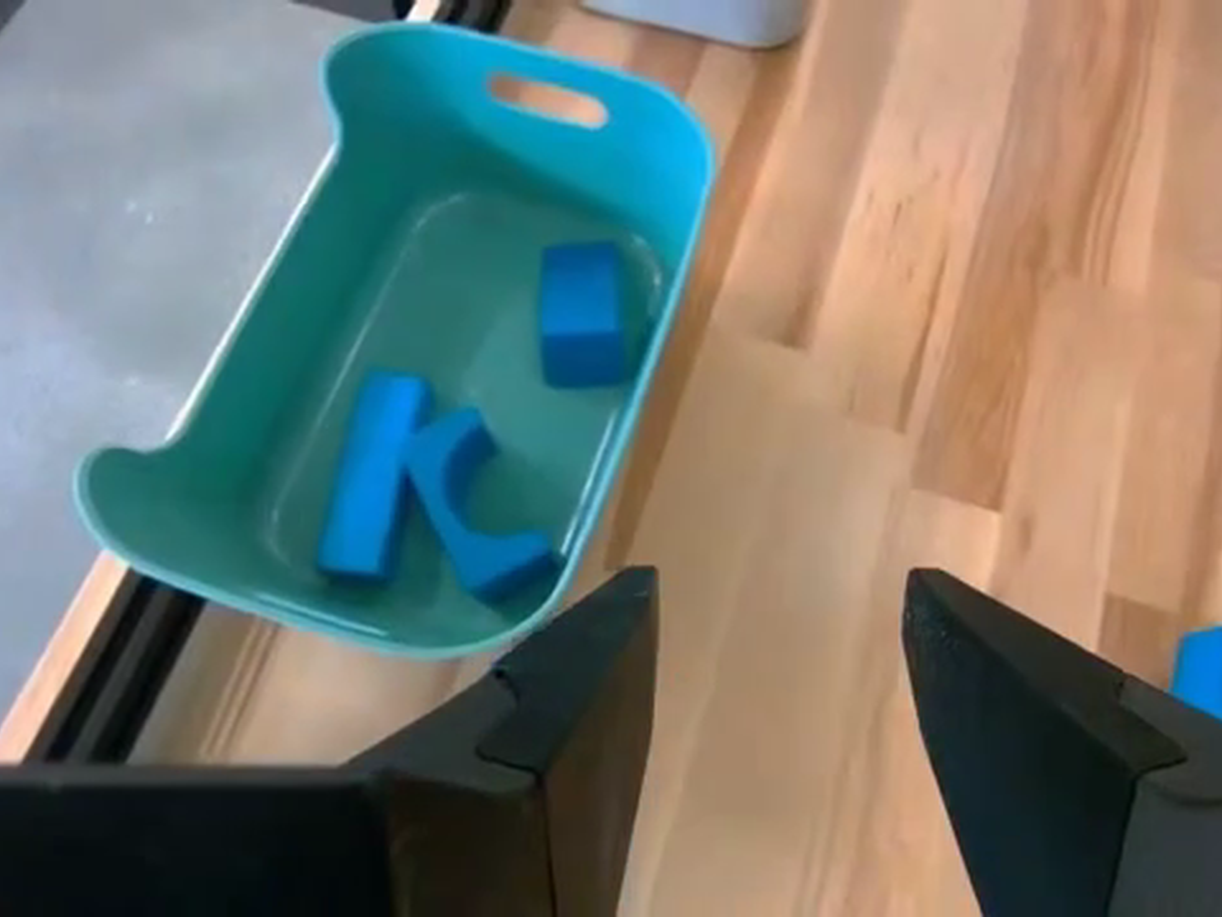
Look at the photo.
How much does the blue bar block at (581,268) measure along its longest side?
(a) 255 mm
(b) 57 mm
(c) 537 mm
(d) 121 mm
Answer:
b
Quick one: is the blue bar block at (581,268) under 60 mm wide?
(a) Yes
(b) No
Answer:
a
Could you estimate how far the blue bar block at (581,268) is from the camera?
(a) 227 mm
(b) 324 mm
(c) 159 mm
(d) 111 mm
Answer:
b
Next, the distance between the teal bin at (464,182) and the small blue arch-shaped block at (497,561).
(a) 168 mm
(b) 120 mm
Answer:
a
